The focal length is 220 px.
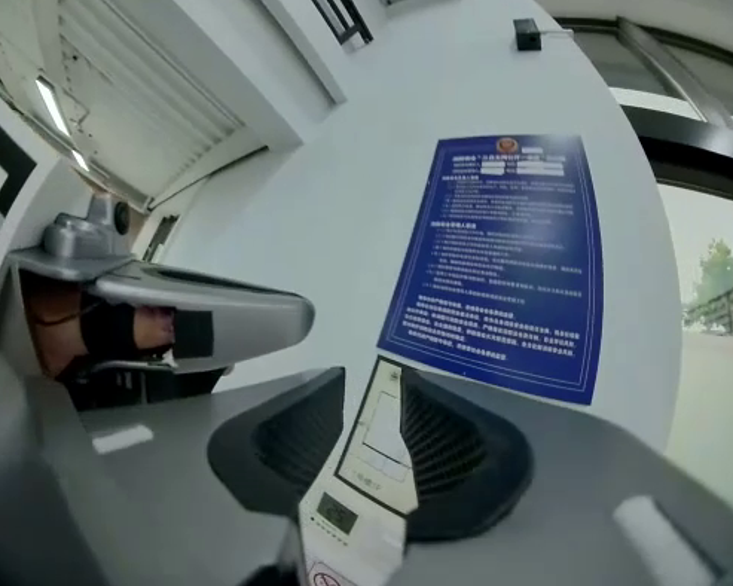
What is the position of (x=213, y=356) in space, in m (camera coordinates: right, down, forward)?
(-0.065, 0.028, 0.086)

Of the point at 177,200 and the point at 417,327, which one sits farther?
the point at 177,200

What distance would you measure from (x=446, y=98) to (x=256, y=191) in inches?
31.40

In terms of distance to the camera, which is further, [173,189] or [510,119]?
[173,189]

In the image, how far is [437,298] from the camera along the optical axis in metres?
0.328

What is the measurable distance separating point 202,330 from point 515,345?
1.031ft

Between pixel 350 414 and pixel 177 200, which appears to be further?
pixel 177 200

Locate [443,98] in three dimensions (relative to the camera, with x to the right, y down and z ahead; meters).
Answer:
(0.216, -0.536, 0.469)

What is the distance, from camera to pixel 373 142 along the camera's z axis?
54.9 cm

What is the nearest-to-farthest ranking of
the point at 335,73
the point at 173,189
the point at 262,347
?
the point at 262,347
the point at 335,73
the point at 173,189

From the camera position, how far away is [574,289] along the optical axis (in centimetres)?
23.4

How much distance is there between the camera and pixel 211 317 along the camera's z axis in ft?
0.269

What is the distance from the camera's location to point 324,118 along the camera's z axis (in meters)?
0.803

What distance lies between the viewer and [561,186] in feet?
0.880

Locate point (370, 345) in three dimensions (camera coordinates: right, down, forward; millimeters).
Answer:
(7, 85, 361)

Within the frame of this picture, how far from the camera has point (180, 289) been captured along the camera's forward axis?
0.247ft

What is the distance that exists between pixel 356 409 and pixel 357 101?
1.022 metres

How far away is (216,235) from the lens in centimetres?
90.5

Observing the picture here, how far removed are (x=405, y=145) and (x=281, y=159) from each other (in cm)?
62.2

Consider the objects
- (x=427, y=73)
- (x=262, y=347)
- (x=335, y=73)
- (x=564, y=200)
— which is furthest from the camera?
(x=335, y=73)

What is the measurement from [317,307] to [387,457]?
11.32 inches

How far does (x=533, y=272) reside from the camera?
10.53 inches

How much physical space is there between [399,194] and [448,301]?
25.1cm
